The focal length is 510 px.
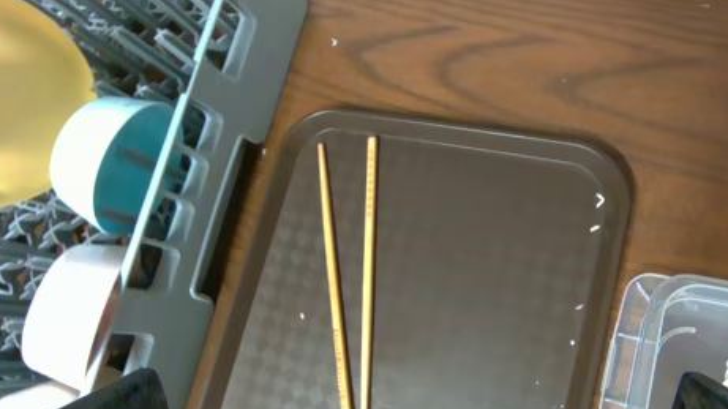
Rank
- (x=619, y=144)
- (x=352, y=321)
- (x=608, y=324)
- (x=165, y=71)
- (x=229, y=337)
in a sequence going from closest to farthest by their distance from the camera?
(x=608, y=324)
(x=619, y=144)
(x=352, y=321)
(x=229, y=337)
(x=165, y=71)

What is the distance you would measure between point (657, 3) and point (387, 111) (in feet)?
0.78

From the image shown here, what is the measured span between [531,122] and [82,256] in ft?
1.22

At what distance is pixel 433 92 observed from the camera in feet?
1.48

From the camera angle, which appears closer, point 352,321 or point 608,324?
point 608,324

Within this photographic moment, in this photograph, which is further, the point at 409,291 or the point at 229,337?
the point at 229,337

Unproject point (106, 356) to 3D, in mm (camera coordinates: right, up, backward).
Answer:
(-186, -111, -386)

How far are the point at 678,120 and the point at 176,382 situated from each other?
18.10 inches

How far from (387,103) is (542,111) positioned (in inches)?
5.37

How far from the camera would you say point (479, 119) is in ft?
1.41

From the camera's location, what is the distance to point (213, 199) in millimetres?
460

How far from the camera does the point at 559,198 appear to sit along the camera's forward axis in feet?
1.26

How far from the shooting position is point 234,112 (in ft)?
1.52

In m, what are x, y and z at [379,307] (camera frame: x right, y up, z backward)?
(0.014, -0.084, -0.415)

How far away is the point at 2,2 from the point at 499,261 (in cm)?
46.5

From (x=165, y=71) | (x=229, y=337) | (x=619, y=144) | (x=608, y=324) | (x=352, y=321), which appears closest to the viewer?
(x=608, y=324)

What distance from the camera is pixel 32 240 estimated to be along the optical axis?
1.831ft

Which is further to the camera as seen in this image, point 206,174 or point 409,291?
point 206,174

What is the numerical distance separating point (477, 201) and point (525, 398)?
15.5cm

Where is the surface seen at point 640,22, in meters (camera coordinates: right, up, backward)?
(0.224, 0.148, -0.401)

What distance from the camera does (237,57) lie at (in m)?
0.46

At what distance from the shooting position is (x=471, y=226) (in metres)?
0.41

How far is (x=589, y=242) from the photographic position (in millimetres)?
368
